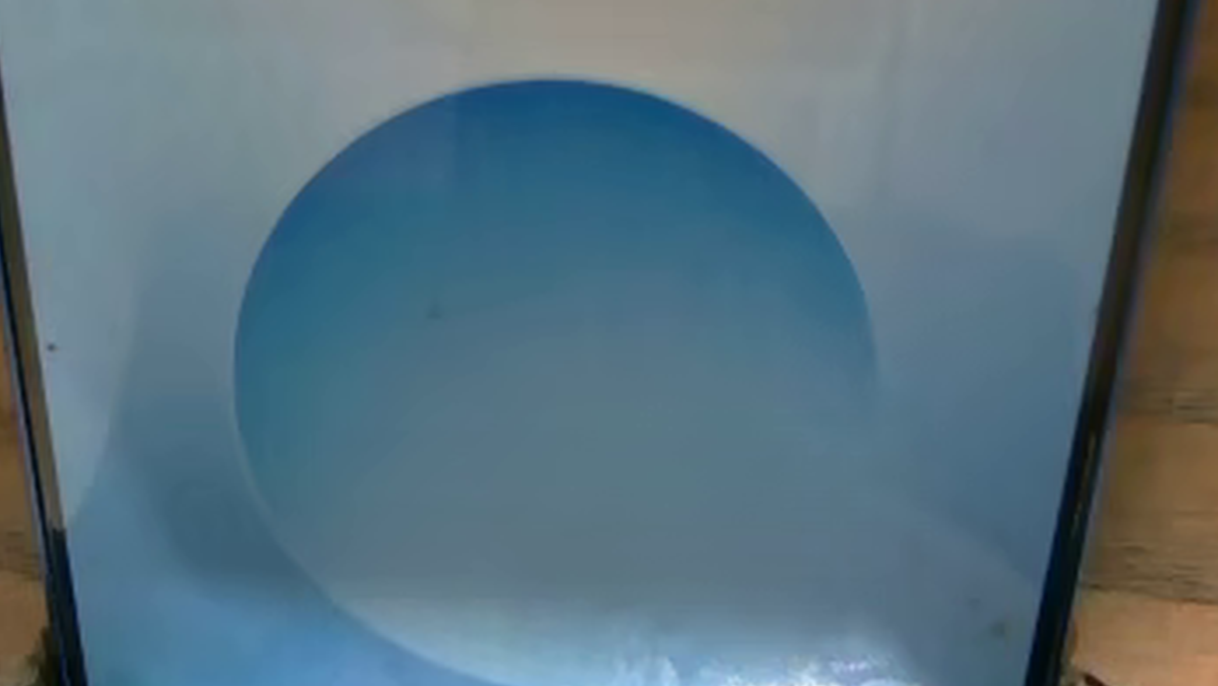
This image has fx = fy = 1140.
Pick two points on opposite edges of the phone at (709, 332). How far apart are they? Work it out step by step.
Real size ~ 7.9 cm
Opposite edges: (12, 332), (1121, 332)
Size in the image = 1121 - 12 = 1109 px
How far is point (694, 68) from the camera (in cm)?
7.3
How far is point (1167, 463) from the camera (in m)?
0.088
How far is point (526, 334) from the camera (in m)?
0.080
